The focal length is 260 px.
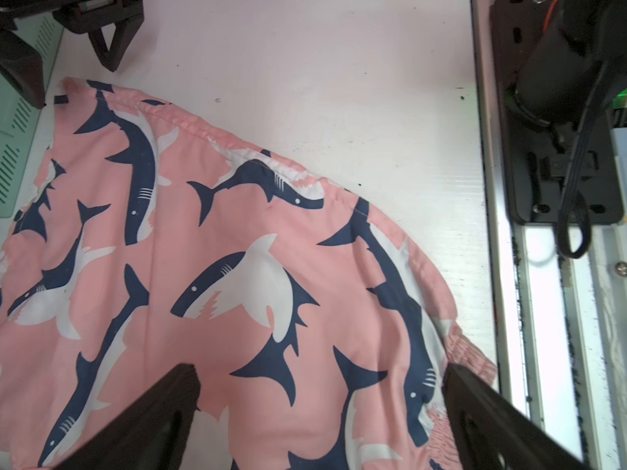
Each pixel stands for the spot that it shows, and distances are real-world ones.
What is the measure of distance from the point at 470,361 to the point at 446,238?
85 millimetres

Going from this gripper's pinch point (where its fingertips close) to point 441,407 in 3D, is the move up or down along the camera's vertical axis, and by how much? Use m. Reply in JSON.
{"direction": "down", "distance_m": 0.065}

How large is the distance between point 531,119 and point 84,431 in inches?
17.09

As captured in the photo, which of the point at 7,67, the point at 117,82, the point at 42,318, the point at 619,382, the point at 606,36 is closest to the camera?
the point at 606,36

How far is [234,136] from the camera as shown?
0.260 meters

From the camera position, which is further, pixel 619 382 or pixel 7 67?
pixel 7 67

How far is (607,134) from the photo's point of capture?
0.190 meters

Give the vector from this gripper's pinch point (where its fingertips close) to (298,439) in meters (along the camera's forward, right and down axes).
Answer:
(0.102, -0.013, 0.094)

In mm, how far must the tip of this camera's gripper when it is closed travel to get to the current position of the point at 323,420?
129

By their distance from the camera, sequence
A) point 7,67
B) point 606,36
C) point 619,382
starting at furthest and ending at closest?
point 7,67 → point 619,382 → point 606,36

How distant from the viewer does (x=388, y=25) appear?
25.5cm

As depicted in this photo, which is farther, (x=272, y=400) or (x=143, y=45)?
(x=143, y=45)

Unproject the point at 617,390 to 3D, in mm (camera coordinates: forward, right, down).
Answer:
(169, 199, 95)

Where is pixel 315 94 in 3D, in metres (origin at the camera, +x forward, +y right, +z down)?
(0.254, 0.002, -0.128)

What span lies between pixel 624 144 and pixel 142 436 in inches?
12.89

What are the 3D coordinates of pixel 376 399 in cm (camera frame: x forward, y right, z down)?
(19.4, 4.7, 11.3)

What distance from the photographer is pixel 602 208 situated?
0.185 meters

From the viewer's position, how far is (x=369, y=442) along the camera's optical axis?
0.189m

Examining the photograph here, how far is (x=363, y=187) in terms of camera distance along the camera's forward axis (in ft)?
0.746

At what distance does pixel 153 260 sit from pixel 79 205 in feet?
0.364

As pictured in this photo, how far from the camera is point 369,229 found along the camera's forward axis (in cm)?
21.5

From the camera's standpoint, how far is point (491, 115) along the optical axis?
217mm

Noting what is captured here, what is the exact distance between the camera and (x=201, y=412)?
8.43 inches

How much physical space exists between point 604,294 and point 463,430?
18.3 centimetres

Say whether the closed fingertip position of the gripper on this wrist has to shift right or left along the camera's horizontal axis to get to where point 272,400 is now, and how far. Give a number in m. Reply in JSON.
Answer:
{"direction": "left", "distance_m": 0.033}

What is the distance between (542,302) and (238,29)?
0.372 m

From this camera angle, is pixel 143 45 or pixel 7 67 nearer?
pixel 7 67
